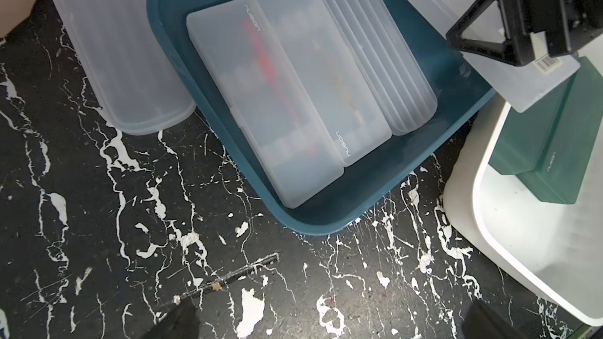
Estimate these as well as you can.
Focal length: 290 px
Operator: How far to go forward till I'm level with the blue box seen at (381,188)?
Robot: I'd say 14.9cm.
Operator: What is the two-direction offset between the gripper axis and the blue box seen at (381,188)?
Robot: It's 4.1cm right and 5.1cm down in the gripper's frame.
